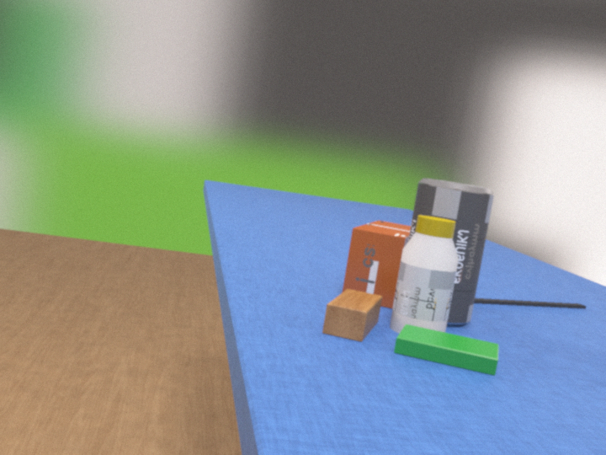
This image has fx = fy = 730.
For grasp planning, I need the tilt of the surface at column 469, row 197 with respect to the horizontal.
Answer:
about 90°
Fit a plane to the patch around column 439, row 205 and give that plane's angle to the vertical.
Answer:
about 0°
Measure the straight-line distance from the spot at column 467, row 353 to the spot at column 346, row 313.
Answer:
about 4 inches
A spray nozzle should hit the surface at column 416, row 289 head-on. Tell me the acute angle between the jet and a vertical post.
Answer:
about 90°
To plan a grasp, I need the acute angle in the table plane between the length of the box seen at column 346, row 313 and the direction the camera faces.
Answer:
about 14°
